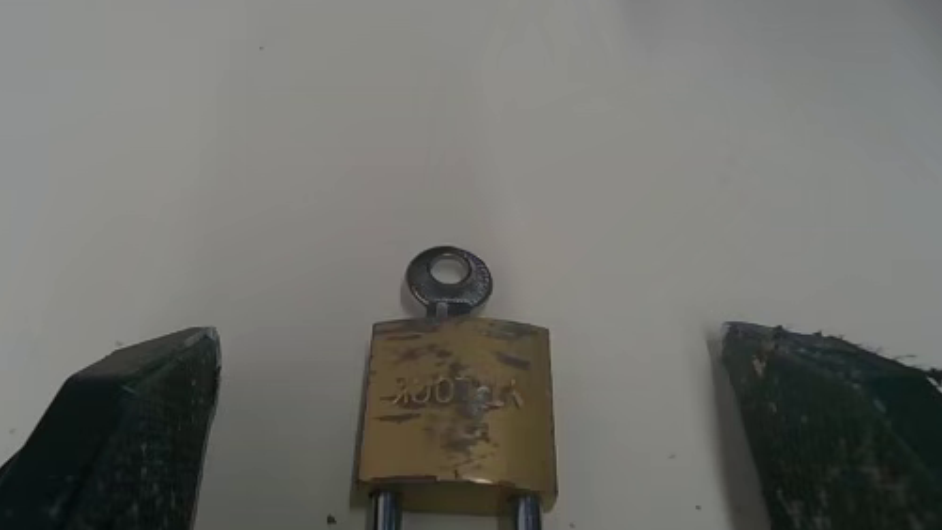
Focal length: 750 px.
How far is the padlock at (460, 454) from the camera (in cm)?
9.3
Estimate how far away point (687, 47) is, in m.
0.143
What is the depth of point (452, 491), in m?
0.087
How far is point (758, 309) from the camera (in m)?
0.110
